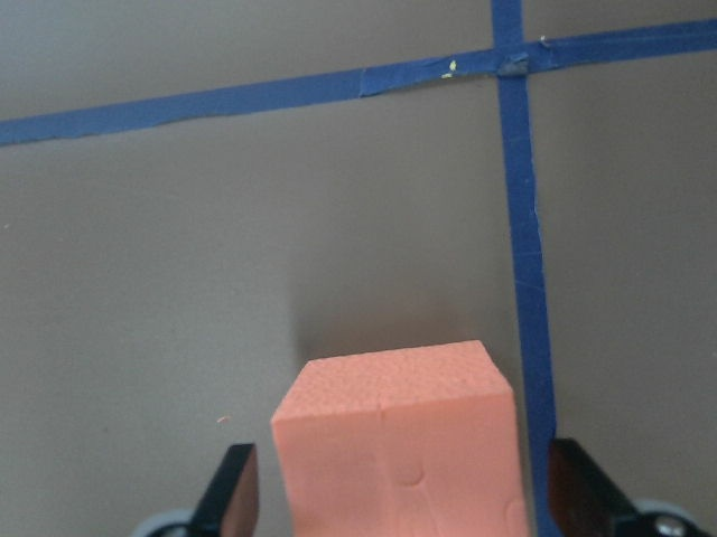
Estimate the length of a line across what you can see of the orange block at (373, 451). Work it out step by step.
True size ≈ 5.5 cm
Edge pixels: (280, 462), (517, 436)
Size in pixels = √((517 − 280)² + (462 − 436)²) = 238 px
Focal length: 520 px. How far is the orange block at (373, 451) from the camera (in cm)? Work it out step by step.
Distance = focal length × true size / size in pixels = 520 × 5.5 / 238 = 12.0 cm
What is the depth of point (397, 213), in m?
0.178
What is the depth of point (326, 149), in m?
0.178
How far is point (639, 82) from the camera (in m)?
0.169
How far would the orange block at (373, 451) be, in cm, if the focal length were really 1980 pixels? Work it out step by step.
Distance = focal length × true size / size in pixels = 1980 × 5.5 / 238 = 45.8 cm
